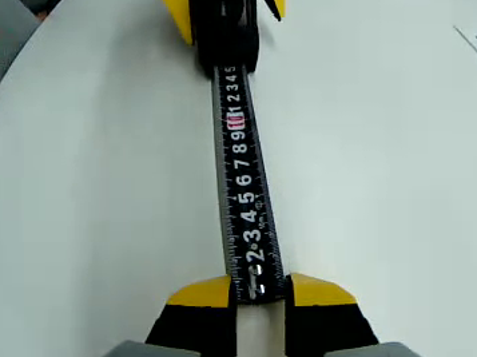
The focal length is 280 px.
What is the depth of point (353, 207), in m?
0.148
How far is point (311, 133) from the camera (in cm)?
17.8
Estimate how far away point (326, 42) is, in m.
0.236
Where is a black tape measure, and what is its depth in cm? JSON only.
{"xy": [251, 249], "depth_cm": 12.3}
